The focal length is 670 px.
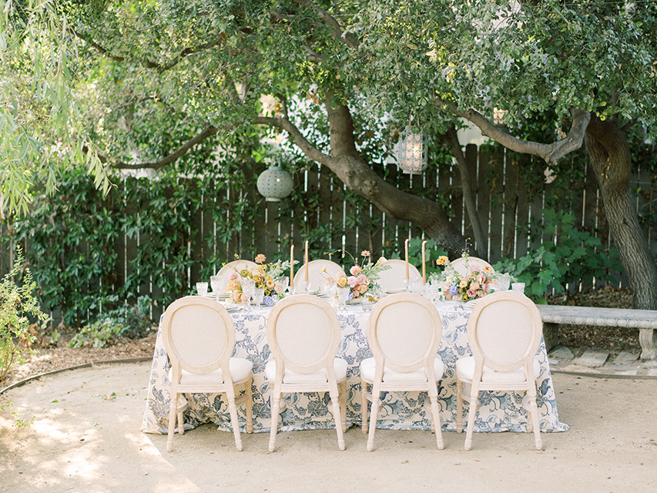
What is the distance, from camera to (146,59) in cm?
541

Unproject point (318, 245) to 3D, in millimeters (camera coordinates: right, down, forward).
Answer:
(-106, -12, 7131)

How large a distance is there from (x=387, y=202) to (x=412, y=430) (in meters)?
2.83

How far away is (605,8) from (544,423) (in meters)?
2.92

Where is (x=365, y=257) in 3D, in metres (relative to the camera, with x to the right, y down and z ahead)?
(0.39, 0.12, 7.05)

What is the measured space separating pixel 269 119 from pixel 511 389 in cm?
357

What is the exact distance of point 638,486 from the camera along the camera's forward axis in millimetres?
3172

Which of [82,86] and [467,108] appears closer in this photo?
[467,108]

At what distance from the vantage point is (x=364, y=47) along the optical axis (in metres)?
4.49

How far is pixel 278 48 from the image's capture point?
4.87 m

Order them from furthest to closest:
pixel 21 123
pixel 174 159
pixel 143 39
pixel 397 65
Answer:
pixel 174 159
pixel 143 39
pixel 397 65
pixel 21 123

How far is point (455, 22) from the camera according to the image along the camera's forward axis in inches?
172

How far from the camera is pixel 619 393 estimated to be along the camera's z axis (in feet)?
15.5

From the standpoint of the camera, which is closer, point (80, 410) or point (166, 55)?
point (80, 410)

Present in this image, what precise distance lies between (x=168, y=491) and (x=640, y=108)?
3.86 m

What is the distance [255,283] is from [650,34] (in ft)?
10.6

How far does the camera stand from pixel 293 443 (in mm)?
3872

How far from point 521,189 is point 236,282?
3924 mm

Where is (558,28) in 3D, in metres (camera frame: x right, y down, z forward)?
(1.48, -1.40, 4.30)

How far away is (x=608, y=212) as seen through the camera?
20.7 ft

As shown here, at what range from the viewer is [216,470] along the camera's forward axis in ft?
11.5

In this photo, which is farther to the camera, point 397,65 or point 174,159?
point 174,159

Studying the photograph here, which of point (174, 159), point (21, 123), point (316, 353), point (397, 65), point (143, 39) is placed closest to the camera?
point (21, 123)
